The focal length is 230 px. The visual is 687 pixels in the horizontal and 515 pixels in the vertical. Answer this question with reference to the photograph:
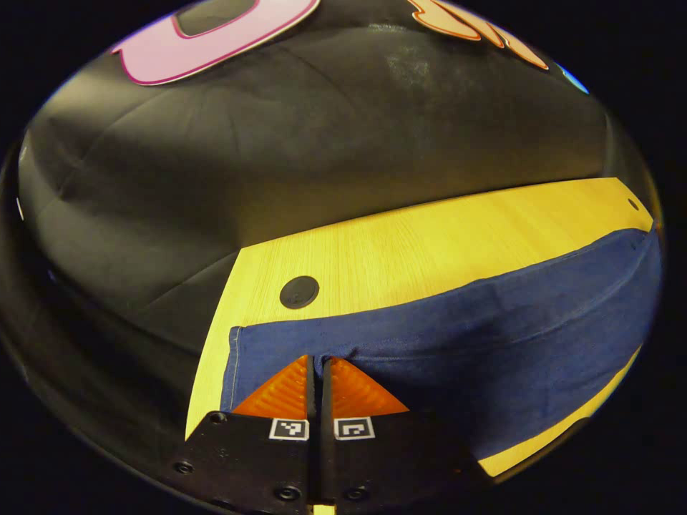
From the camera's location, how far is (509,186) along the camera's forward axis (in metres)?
0.232

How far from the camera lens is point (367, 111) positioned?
0.162 metres

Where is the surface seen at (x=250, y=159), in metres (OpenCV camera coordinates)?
(-0.090, -0.112, 0.194)

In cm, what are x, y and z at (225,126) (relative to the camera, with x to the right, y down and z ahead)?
(-10.5, -14.0, 15.8)

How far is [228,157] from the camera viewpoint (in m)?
0.187

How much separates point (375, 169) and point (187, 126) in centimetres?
19.8

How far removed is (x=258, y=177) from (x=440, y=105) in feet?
0.657

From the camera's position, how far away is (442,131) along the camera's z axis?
0.583ft

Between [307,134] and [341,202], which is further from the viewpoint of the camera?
[341,202]

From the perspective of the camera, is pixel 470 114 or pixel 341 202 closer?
pixel 470 114

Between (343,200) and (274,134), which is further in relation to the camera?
(343,200)

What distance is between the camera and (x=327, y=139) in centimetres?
18.4

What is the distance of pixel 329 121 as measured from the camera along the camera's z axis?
0.169m

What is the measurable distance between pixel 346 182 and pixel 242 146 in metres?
0.115

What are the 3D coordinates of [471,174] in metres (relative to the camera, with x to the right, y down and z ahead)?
(0.154, -0.111, 0.224)

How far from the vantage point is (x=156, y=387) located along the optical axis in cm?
35.8

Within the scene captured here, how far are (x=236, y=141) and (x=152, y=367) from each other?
0.621m

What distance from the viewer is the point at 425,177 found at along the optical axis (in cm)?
22.8

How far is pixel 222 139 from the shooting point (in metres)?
0.170

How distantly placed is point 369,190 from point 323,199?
52 millimetres
